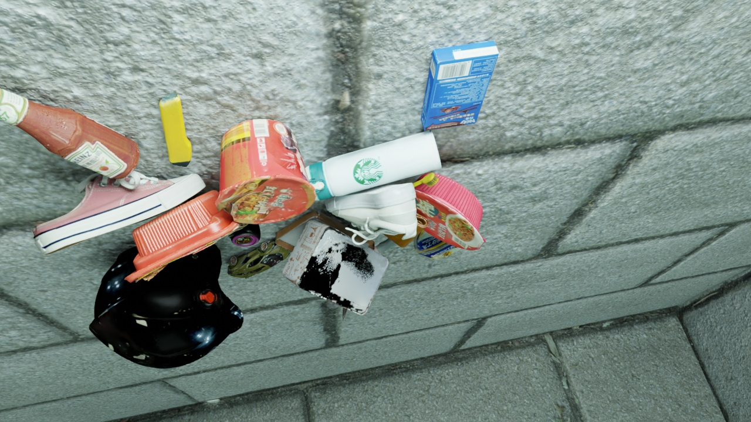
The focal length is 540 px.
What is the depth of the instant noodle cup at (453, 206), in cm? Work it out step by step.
Edge pixels: (449, 178), (450, 244)
True size parallel to the image plane ≈ 12.3 cm
Size in the image = √((450 − 449)² + (244 − 178)²) = 66 px
Depth = focal length × true size ÷ size in the image = 540 × 12.3 ÷ 66 = 100.6 cm
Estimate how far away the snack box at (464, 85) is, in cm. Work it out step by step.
Edge pixels: (494, 41), (424, 129)
True size parallel to the image plane ≈ 15.9 cm
Size in the image = √((494 − 424)² + (129 − 41)²) = 112 px
Depth = focal length × true size ÷ size in the image = 540 × 15.9 ÷ 112 = 76.7 cm
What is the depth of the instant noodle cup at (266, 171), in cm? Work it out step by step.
Edge pixels: (265, 118), (265, 223)
True size parallel to the image plane ≈ 15.1 cm
Size in the image = 223 − 118 = 105 px
Depth = focal length × true size ÷ size in the image = 540 × 15.1 ÷ 105 = 77.7 cm
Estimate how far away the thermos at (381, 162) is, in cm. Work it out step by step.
Edge pixels: (310, 183), (437, 147)
True size parallel to the image plane ≈ 21.3 cm
Size in the image = √((437 − 310)² + (183 − 147)²) = 132 px
Depth = focal length × true size ÷ size in the image = 540 × 21.3 ÷ 132 = 87.1 cm
